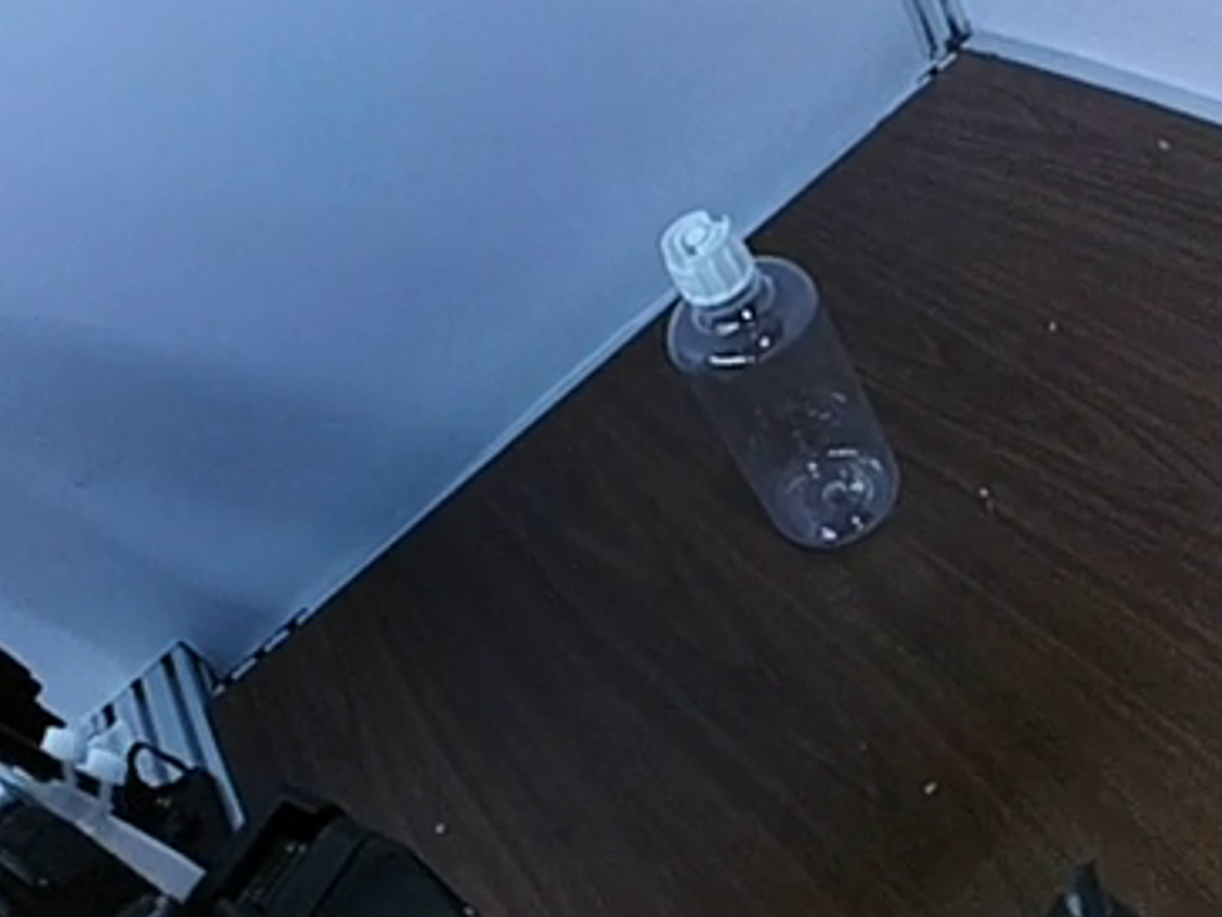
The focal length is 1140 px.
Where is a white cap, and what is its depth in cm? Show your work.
Location: (706, 260)
Opposite edges: (685, 215), (727, 299)
Size in the image = sqrt((727 - 685)^2 + (299 - 215)^2) = 94 px
Physical size: about 3.8 cm
Depth = focal length * physical size / size in the image = 1140 * 3.8 / 94 = 46.1 cm
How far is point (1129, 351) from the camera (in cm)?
53.9
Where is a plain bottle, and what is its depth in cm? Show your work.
Location: (753, 337)
Opposite edges: (705, 408), (839, 346)
Size in the image = sqrt((839 - 705)^2 + (408 - 346)^2) = 148 px
Physical size: about 6.4 cm
Depth = focal length * physical size / size in the image = 1140 * 6.4 / 148 = 49.3 cm
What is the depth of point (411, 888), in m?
0.178
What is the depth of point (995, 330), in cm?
59.2
